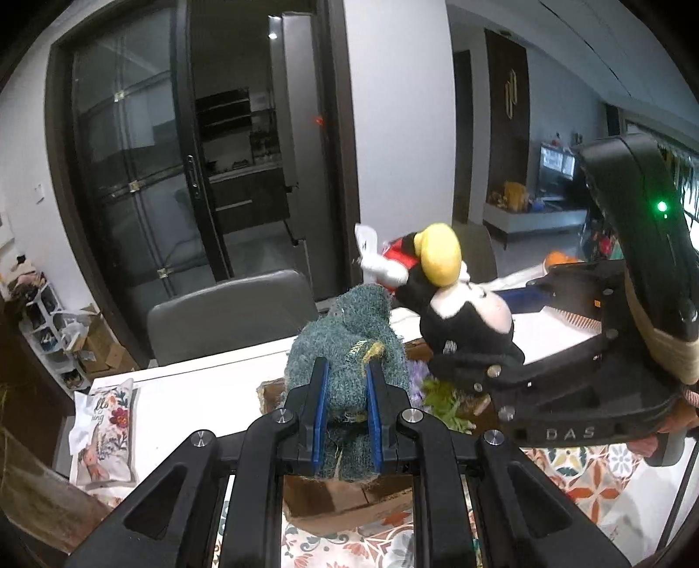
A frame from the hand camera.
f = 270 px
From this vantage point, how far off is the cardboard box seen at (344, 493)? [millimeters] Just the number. 268
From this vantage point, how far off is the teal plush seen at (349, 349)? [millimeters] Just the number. 129
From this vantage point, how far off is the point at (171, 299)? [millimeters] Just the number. 476
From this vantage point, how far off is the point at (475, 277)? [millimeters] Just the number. 674
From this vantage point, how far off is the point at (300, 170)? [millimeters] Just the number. 1316
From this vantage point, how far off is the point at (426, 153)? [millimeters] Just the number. 1216
